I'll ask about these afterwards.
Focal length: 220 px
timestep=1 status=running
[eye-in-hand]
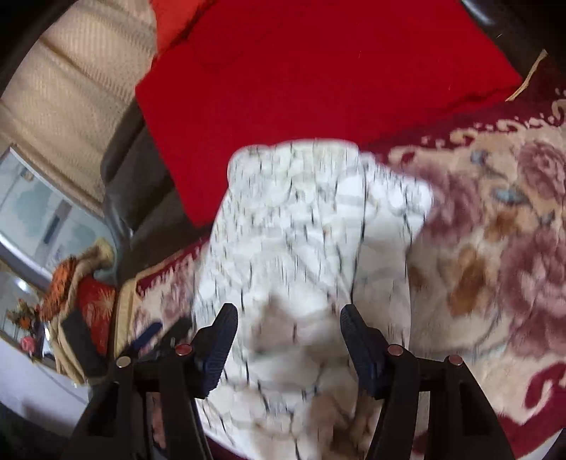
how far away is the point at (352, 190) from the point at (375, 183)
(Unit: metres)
roughly 0.029 meters

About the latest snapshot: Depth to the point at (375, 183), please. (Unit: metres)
roughly 0.177 meters

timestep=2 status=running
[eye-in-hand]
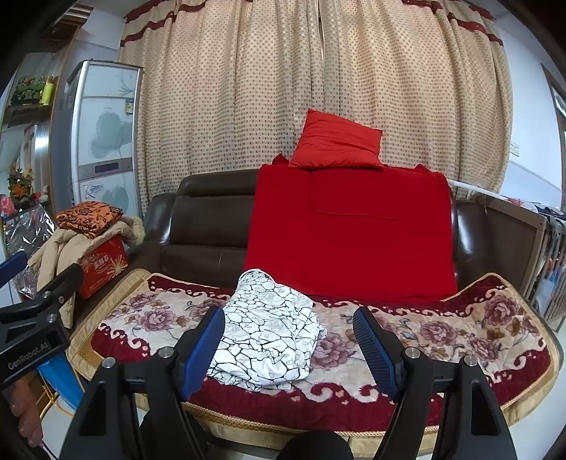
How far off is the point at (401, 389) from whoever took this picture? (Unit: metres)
roughly 0.060 meters

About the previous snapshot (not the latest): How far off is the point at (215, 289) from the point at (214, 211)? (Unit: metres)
roughly 0.325 meters

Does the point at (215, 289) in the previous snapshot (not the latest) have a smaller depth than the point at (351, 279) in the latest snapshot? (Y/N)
Y

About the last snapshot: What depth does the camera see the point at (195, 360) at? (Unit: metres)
roughly 0.076 meters

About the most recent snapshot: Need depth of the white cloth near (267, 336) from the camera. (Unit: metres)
roughly 0.420 meters

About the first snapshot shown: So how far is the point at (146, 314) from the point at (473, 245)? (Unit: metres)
roughly 0.706 meters

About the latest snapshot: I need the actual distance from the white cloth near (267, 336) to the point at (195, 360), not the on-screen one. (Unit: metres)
roughly 0.369 meters

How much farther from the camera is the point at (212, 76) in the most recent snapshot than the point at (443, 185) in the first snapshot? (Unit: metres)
0.681 meters

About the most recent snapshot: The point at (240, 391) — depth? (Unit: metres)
roughly 0.379 meters

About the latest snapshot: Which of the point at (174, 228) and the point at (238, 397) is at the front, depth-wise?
the point at (238, 397)

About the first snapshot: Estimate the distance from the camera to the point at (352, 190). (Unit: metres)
roughly 0.168 meters

